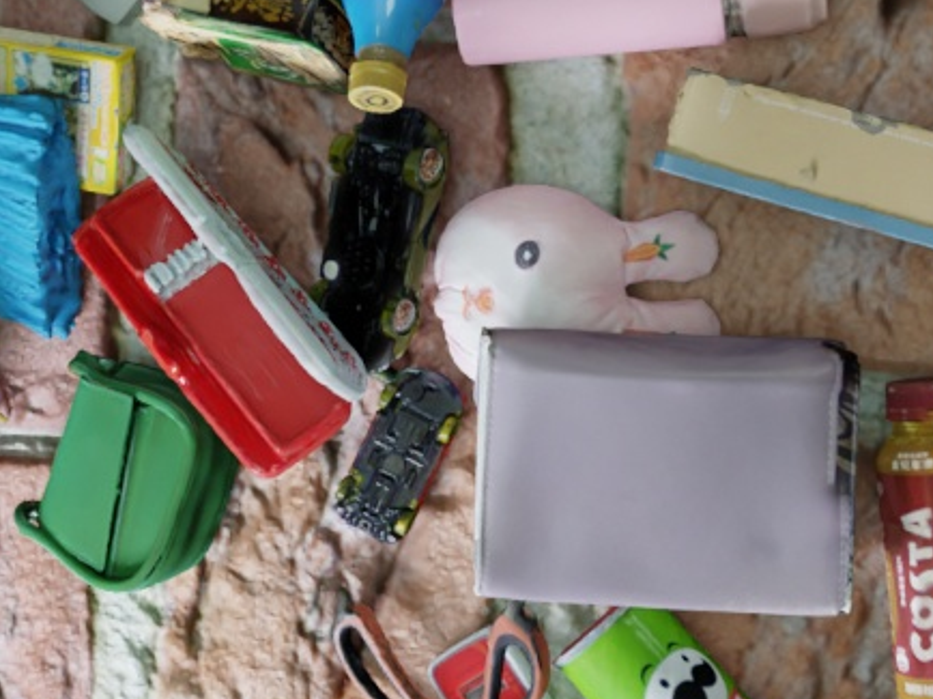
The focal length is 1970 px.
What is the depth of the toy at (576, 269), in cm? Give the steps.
Edge pixels: (431, 300), (719, 247)
Physical size ≈ 16.4 cm
Size in the image = √((719 - 431)² + (300 - 247)²) = 293 px
Distance = focal length · physical size / size in the image = 1970 · 16.4 / 293 = 110.3 cm
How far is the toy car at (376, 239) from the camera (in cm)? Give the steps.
Edge pixels: (406, 106), (372, 373)
Physical size ≈ 15.5 cm
Size in the image = √((406 - 372)² + (373 - 106)²) = 269 px
Distance = focal length · physical size / size in the image = 1970 · 15.5 / 269 = 113.5 cm
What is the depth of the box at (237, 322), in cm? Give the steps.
Edge pixels: (124, 137), (351, 414)
Physical size ≈ 20.5 cm
Size in the image = √((351 - 124)² + (414 - 137)²) = 358 px
Distance = focal length · physical size / size in the image = 1970 · 20.5 / 358 = 112.8 cm
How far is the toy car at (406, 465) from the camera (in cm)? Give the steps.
Edge pixels: (440, 374), (362, 531)
Physical size ≈ 10.2 cm
Size in the image = √((440 - 362)² + (531 - 374)²) = 175 px
Distance = focal length · physical size / size in the image = 1970 · 10.2 / 175 = 114.8 cm
